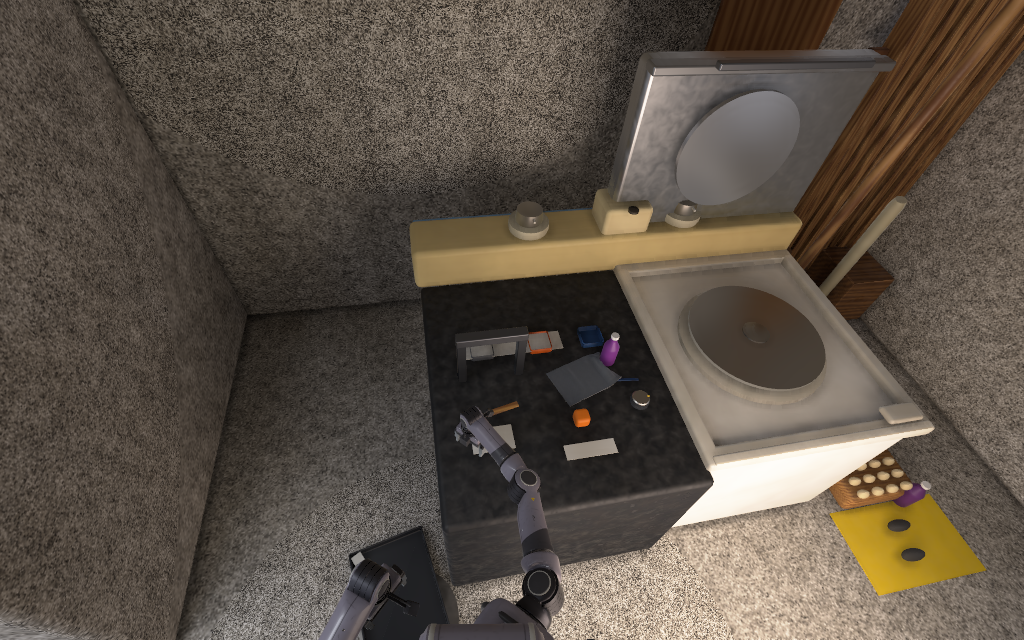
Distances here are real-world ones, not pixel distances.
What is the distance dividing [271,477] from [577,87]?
2608 millimetres

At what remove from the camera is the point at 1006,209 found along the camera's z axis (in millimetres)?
2582

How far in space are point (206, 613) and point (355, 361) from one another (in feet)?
4.733

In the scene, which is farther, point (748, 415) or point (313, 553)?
point (313, 553)

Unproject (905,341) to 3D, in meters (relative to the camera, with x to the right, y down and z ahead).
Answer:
(2.674, 0.146, 3.214)

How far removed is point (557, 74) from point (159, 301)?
7.163 feet

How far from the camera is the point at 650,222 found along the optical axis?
94.50 inches

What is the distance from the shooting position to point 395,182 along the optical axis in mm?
2653

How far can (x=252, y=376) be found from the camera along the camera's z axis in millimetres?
2926

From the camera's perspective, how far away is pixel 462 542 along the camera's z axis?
5.613 feet

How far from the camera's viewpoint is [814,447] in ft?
5.973

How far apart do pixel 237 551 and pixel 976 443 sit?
4.182 m

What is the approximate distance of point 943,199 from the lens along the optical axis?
2887mm

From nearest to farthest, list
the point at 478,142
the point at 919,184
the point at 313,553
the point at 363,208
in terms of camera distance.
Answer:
the point at 313,553 < the point at 478,142 < the point at 363,208 < the point at 919,184

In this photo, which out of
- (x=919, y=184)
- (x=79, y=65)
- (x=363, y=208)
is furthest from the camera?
(x=919, y=184)

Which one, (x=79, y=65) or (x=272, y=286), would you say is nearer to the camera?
(x=79, y=65)

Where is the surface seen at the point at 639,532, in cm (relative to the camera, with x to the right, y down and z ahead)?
(56.5, 94.1, 209.6)

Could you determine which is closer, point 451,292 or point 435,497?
point 451,292

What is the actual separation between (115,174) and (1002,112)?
4.362 metres

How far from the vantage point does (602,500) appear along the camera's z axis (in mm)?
1692

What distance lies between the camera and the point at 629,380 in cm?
202.4

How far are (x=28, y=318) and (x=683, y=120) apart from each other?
7.965 feet

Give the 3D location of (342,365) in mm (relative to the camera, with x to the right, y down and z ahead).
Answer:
(-1081, 290, 3016)
